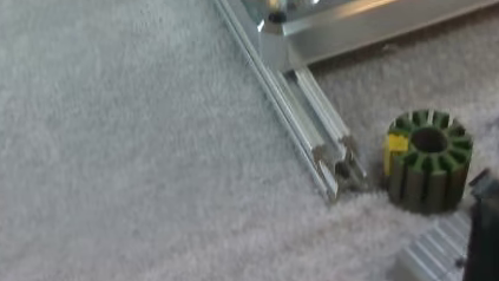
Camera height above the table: 33 centimeters
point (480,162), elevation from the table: 0 centimeters
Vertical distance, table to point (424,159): 4 centimeters
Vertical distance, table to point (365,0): 5 centimeters
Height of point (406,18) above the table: 3 centimeters
